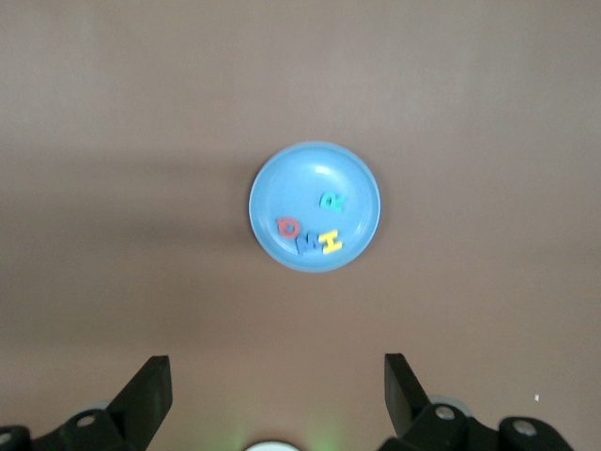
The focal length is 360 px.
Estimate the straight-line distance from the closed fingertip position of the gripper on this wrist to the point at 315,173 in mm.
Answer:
417

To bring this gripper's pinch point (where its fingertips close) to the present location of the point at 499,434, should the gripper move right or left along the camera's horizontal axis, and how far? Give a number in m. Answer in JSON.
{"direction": "right", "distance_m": 0.065}

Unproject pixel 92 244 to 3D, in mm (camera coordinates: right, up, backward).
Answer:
(-344, -29, -591)

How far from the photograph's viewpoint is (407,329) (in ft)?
2.05

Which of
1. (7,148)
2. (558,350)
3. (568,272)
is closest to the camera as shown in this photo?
(7,148)

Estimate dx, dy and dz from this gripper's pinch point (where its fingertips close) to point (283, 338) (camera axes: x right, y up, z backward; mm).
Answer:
(-23, -135, -468)

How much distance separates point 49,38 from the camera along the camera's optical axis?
511 millimetres

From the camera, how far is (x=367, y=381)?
0.65 m

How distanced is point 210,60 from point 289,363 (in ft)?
1.67

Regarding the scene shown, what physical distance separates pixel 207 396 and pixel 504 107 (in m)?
0.69

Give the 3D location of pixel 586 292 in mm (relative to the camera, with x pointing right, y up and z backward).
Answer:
(475, -110, -602)

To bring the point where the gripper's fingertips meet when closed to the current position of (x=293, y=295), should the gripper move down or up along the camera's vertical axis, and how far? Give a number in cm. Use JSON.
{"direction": "down", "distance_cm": 5.5}

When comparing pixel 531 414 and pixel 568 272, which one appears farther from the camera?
pixel 531 414

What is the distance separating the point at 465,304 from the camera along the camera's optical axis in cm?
61.1

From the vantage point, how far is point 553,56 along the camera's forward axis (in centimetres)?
50.9

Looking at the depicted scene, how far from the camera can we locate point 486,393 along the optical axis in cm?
65.7

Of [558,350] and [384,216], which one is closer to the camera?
[384,216]

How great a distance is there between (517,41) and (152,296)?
681 millimetres

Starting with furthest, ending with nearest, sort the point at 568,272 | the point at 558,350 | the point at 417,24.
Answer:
the point at 558,350, the point at 568,272, the point at 417,24

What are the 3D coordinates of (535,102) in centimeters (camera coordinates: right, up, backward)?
(34.0, 18.1, -52.5)

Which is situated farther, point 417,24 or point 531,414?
point 531,414

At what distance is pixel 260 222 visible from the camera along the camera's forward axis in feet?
1.85

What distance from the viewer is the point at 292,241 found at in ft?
1.90

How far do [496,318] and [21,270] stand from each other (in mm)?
808

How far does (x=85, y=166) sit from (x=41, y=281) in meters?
0.22

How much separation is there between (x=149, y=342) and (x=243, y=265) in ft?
0.74

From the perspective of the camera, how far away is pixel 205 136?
1.788 feet
